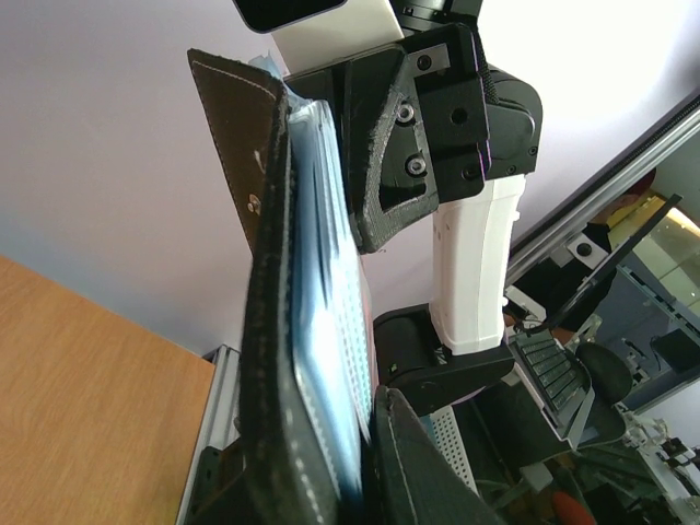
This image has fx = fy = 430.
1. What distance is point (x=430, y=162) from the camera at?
Approximately 0.171 m.
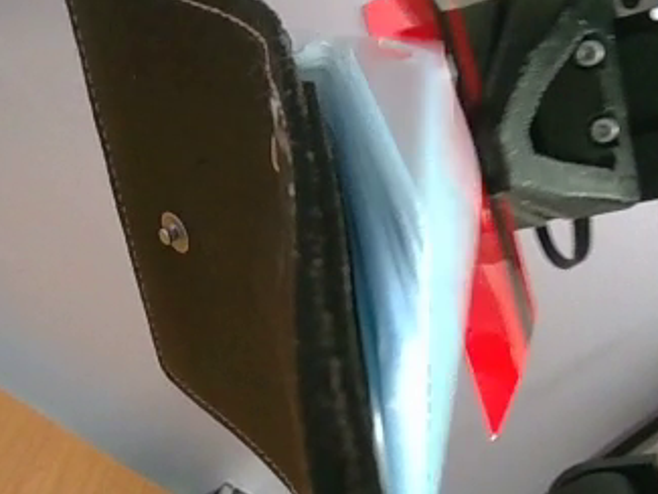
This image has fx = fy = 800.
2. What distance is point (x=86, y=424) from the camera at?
Approximately 0.792 m.
